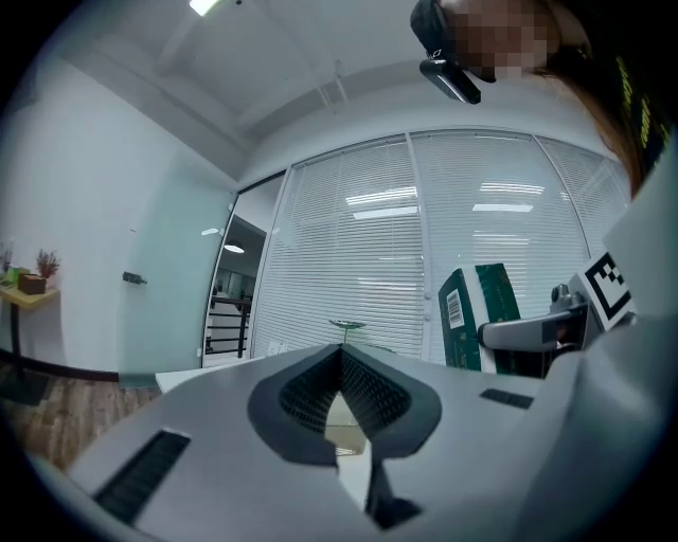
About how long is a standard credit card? A standard credit card is about 8.6 centimetres long.
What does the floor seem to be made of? The floor seems to be made of wood or wood-look planks.
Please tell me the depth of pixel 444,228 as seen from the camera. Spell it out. Seven hundred sixty-six millimetres.
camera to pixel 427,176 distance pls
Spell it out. Eight hundred eighty-one millimetres.
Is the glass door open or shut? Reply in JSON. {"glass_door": "open"}
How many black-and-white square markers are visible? There is one black-and-white square marker, on the right.
